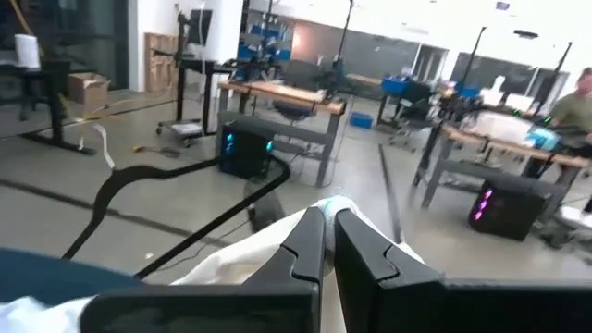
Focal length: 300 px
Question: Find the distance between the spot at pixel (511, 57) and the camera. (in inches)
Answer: 161.3 in.

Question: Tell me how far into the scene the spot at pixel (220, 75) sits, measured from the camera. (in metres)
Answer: 3.531 m.

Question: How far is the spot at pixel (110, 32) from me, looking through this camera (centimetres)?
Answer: 421.1 cm.

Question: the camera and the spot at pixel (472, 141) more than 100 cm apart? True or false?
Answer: True.

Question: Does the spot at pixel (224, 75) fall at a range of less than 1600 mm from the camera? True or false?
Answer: False.

